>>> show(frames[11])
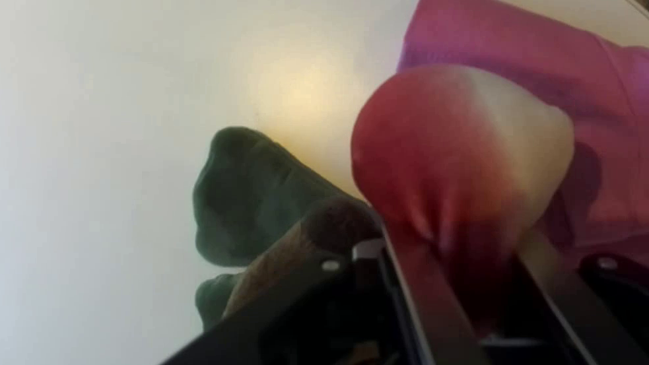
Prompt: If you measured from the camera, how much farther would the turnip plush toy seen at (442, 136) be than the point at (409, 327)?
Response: 1.1 inches

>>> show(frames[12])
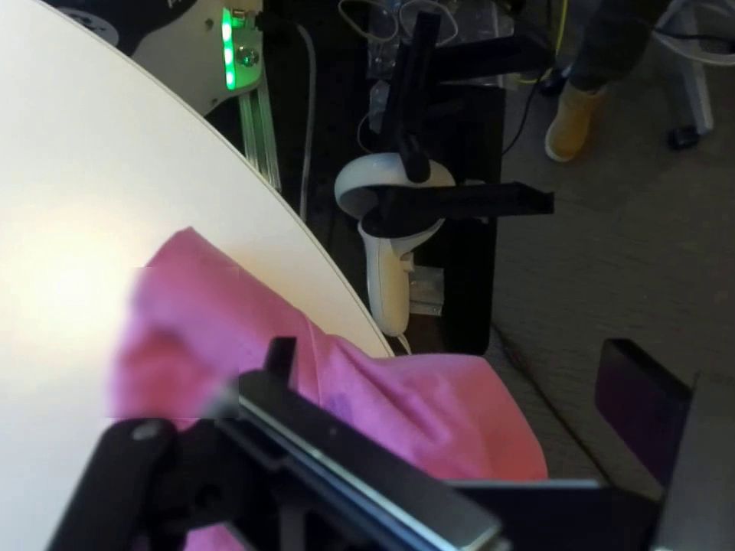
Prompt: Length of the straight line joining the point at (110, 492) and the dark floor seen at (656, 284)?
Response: 61.2 inches

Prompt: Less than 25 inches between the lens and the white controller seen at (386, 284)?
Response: Yes

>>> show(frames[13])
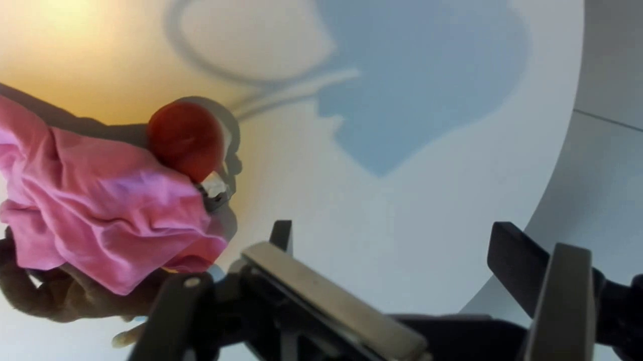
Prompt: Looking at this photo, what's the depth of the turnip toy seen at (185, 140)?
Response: 13.5 inches

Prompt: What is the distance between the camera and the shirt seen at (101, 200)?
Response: 13.6 inches

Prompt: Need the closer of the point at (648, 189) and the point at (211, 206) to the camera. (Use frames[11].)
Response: The point at (648, 189)

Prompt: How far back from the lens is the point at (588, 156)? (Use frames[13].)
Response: 23.3 inches

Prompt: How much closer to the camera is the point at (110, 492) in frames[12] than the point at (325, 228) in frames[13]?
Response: 16.8 inches

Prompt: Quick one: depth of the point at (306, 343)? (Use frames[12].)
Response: 8.8 inches

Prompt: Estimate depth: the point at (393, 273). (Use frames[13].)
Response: 23.0 inches

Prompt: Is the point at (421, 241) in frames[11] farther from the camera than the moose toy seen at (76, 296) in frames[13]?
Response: No

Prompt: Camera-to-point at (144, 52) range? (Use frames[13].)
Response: 14.0 inches

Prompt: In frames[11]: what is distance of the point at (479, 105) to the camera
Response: 4.7 inches

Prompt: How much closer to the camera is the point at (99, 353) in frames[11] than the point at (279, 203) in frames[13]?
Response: 8.0 inches

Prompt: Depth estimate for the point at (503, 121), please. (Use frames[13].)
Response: 19.7 inches

